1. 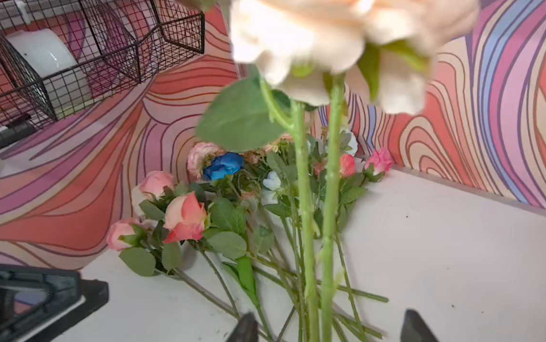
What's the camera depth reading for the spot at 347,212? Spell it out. Twenty-two inches
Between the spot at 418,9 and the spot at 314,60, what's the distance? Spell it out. One inch
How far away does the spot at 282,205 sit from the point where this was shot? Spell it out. Twenty-four inches
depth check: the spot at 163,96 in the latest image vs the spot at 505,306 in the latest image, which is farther The spot at 163,96 in the latest image
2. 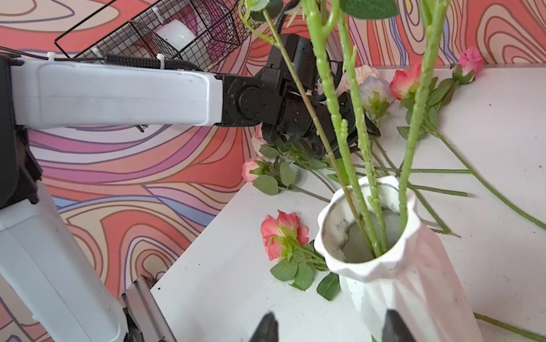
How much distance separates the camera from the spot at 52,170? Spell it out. Twenty-six inches
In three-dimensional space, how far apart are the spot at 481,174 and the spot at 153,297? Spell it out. Twenty-five inches
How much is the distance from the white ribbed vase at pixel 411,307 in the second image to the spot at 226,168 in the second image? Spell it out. Twenty-seven inches
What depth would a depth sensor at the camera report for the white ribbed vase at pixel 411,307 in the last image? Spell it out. Eight inches
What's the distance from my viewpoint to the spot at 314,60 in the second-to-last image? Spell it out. Three inches
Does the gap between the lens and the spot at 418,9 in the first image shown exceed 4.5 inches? No
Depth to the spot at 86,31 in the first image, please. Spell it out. Twenty-two inches
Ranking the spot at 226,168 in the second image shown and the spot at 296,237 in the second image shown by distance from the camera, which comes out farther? The spot at 226,168 in the second image shown
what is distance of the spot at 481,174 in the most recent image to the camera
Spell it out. Seventeen inches
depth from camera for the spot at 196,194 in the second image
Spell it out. Thirty-two inches
